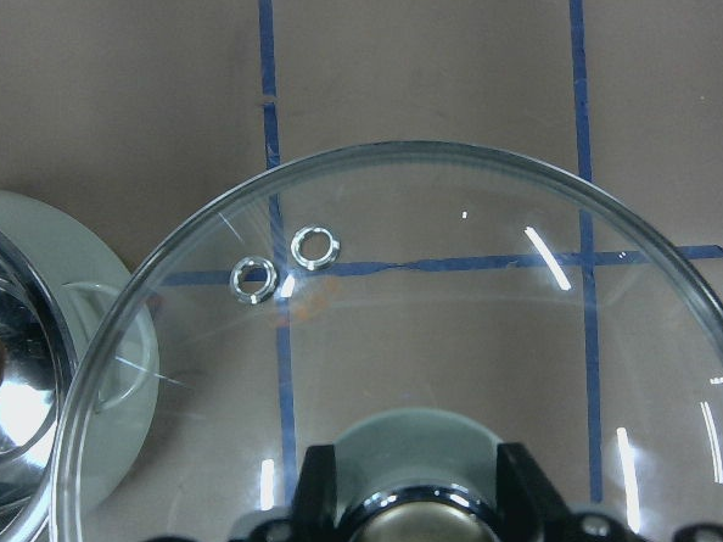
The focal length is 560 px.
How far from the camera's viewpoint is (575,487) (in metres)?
0.429

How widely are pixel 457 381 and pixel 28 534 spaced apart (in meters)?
0.282

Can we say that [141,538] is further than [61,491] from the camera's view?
Yes

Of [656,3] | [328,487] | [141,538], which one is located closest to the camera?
[328,487]

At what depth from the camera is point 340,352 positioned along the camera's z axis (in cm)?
41.5

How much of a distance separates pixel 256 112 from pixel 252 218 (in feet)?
0.562

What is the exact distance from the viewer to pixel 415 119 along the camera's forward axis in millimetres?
423

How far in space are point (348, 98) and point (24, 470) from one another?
0.343m

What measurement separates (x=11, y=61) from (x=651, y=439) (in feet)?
1.773

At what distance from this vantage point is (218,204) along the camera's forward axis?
8.01 inches

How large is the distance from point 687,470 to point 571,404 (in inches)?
3.55

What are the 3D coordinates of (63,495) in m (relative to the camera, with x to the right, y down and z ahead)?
(-0.101, 0.076, 0.193)

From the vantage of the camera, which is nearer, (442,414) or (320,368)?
(442,414)

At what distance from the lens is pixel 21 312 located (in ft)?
1.252

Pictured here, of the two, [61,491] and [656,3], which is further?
[656,3]

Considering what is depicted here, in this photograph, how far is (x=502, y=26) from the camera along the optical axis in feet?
1.376

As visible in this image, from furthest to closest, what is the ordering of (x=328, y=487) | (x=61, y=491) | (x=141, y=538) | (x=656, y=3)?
(x=656, y=3) > (x=141, y=538) > (x=61, y=491) > (x=328, y=487)

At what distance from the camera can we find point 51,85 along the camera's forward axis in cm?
42.3

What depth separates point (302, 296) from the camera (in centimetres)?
40.1

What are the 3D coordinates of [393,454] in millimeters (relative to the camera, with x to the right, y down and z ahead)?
(8, 48, 146)

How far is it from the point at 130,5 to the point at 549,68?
0.317 meters

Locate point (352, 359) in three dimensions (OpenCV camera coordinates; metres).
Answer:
(-0.007, 0.066, 0.417)

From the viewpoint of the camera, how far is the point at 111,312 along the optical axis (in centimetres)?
19.8
